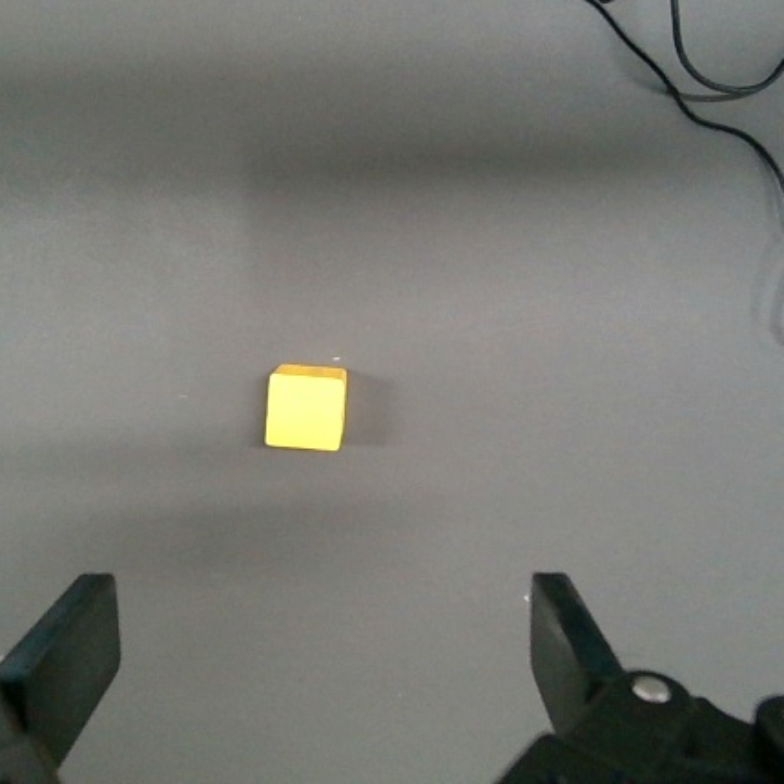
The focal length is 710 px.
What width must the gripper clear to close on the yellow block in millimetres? 50 mm
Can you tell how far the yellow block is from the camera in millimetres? 477 mm
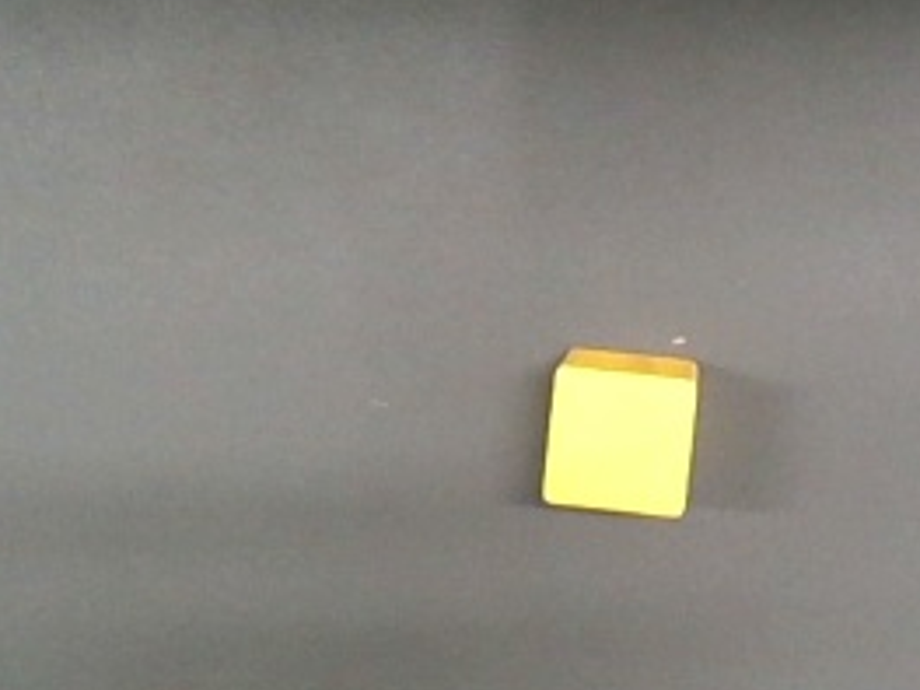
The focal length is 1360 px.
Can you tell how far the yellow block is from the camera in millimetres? 478 mm
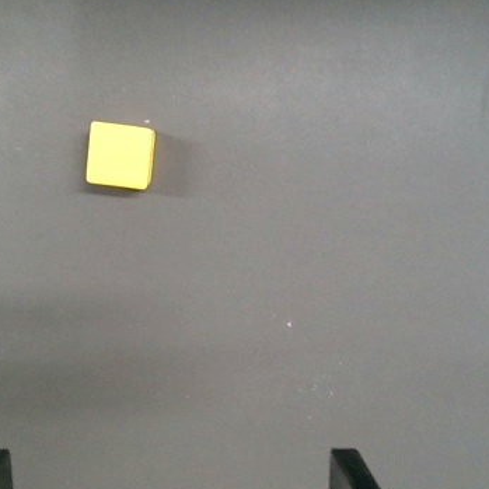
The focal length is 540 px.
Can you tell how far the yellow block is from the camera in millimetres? 444 mm
